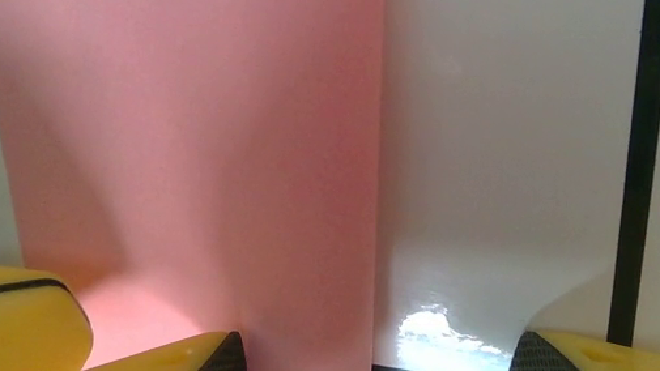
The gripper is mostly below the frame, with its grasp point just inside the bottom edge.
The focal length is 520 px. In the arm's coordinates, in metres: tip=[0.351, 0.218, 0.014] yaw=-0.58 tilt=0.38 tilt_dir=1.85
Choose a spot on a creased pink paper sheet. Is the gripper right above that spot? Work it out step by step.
Creased pink paper sheet: pixel (182, 18)
Spot straight below the gripper: (392, 342)
Error right in the image ≈ -0.037 m
Error up in the image ≈ 0.060 m
Image right, in the arm's axes = (cos(yaw), sin(yaw)) = (cos(-0.58), sin(-0.58)) = (0.836, -0.548)
Image up, in the arm's axes = (-sin(yaw), cos(yaw)) = (0.548, 0.836)
Move = error right × image right + error up × image up = -0.037 × (0.836, -0.548) + 0.060 × (0.548, 0.836) = (0.002, 0.070) m
Goal = tip + move = (0.351, 0.218) + (0.002, 0.070) = (0.353, 0.288) m
Length of the move = √(0.002² + 0.070²) = 0.070 m
Lined up (within 0.02 m)? 0.070 ≥ 0.02, so no
